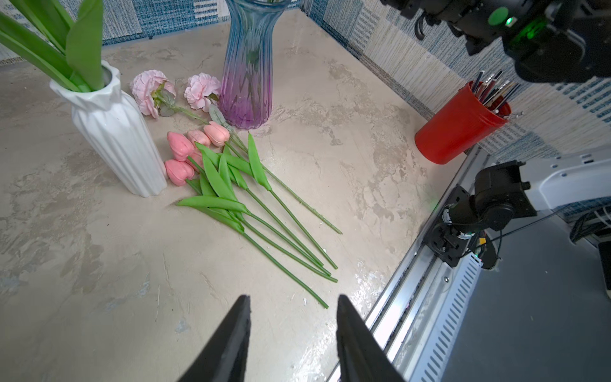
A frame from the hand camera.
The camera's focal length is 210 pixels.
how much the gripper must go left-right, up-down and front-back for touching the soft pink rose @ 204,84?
17.5 centimetres left, 6.4 centimetres up, 39.1 centimetres forward.
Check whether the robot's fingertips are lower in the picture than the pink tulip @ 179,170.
Yes.
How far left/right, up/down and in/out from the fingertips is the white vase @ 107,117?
18.5 centimetres left, 4.9 centimetres up, 15.4 centimetres forward.
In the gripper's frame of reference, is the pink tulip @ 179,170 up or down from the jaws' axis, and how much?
4.3 centimetres down.
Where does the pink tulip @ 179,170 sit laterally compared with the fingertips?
18.0 centimetres left.
